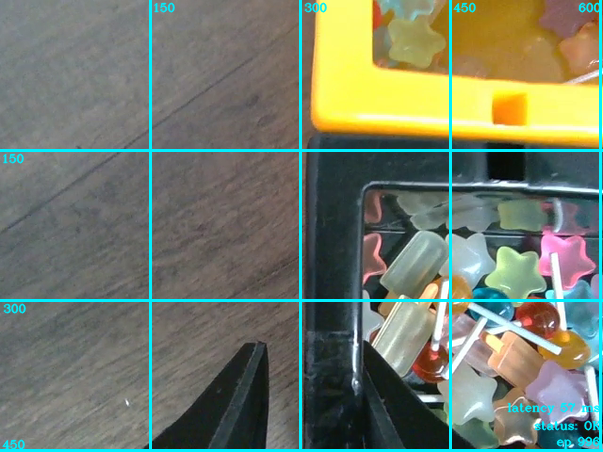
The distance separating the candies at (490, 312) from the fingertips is 76 millimetres.
